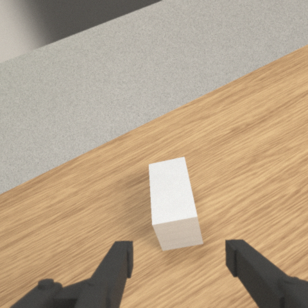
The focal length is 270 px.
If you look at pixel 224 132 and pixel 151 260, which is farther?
pixel 224 132

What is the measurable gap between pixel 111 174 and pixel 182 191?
0.488 feet

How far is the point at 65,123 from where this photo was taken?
213.2 centimetres

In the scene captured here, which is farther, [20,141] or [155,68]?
[155,68]

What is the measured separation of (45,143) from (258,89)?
1.77 metres

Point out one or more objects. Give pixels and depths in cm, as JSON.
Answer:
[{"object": "block", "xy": [173, 205], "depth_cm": 26.5}]

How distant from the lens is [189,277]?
256mm

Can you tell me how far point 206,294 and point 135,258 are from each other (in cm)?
7.9

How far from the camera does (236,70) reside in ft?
6.97

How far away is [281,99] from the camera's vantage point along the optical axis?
1.426 ft

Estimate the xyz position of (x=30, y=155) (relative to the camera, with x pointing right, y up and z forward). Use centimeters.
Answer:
(-87.1, -1.1, 189.1)

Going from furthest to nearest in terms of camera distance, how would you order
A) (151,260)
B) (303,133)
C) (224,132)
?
1. (224,132)
2. (303,133)
3. (151,260)

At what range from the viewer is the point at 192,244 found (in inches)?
10.94

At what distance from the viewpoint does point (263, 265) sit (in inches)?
3.94

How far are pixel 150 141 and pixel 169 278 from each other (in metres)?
0.22

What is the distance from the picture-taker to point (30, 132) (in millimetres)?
2155

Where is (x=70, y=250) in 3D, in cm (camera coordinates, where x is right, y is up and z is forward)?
(-9.5, -11.1, 31.0)

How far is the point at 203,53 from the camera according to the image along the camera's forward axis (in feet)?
8.29
